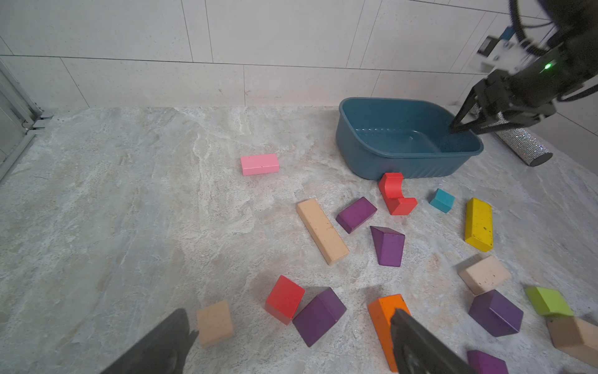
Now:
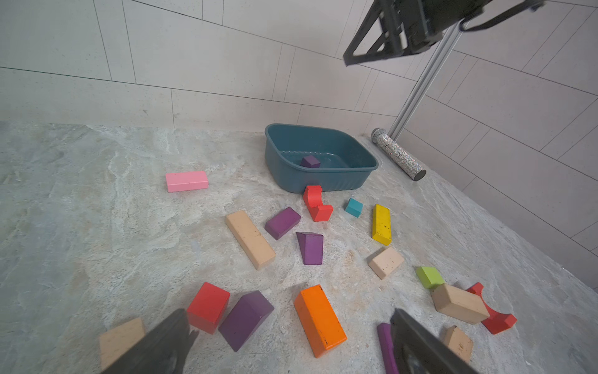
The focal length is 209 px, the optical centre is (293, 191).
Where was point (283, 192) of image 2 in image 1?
[356, 178]
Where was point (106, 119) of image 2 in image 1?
[189, 100]
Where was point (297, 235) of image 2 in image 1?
[371, 229]
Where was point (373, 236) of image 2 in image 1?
[466, 238]
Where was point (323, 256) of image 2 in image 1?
[402, 257]
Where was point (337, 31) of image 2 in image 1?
out of view
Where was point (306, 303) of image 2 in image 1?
[384, 312]
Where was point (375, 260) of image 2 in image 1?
[469, 271]
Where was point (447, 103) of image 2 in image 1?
out of view
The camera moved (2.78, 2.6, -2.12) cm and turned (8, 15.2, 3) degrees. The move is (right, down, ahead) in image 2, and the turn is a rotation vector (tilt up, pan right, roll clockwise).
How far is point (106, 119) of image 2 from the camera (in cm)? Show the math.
Same point in image 1: (189, 100)
Lens distortion: small
With the camera's turn undone = (189, 100) rotated by (-8, -15.2, -3) degrees = (111, 127)
Shift in y = 127 - 119 = 8 px, too small to triangulate
Estimated depth: about 41.6 cm
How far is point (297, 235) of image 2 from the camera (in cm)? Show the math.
Same point in image 1: (371, 229)
Lens distortion: small
With the camera's turn undone = (371, 229) rotated by (-8, -15.2, -3) degrees = (316, 254)
Shift in x = 316 - 297 = 19 px
Pixels from centre = 316 - 293 = 23 px
Depth = (focal length * move right - pixels from centre * move ahead) / shift = (209 * 2.78 - 23 * (-2.12)) / 19 = (581.02 - (-48.76)) / 19 = 629.78 / 19 = 33.1 cm
